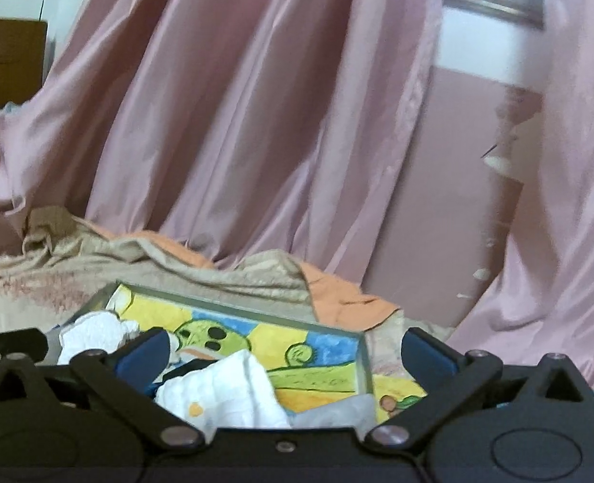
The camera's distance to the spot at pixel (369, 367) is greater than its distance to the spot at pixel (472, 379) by 17.0 inches.
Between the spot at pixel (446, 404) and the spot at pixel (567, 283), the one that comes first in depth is the spot at pixel (446, 404).
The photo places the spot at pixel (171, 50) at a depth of 16.7 inches.
